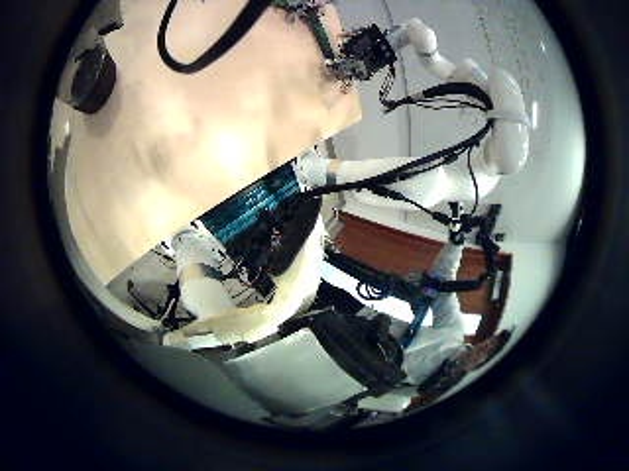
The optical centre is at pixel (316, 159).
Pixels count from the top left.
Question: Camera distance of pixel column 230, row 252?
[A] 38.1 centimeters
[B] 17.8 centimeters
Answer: [A]

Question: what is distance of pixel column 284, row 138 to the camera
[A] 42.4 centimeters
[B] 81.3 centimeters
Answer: [A]

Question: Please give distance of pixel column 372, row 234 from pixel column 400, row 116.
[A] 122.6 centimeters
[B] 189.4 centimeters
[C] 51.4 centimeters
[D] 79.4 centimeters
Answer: [A]

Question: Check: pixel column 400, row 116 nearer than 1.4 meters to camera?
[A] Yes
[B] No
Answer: [A]

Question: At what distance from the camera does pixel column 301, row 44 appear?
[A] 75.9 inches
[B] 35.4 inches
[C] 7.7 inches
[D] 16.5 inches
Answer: [D]

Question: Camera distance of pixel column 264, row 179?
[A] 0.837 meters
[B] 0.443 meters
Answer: [B]

